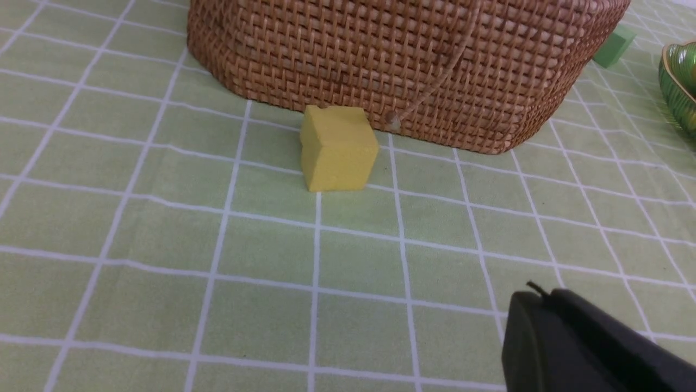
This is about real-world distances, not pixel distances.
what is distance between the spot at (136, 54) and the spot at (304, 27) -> Roughly 12.2 centimetres in a straight line.
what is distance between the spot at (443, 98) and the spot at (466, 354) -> Roughly 15.7 centimetres in a straight line.
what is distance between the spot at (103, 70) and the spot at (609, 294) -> Roughly 33.6 centimetres in a straight line.
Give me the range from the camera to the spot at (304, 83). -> Roughly 30.5 centimetres.
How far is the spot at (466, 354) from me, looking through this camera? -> The spot at (466, 354) sits about 23.6 centimetres away.
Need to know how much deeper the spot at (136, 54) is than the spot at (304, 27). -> 4.3 centimetres behind.
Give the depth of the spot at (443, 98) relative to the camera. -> About 31.1 centimetres.
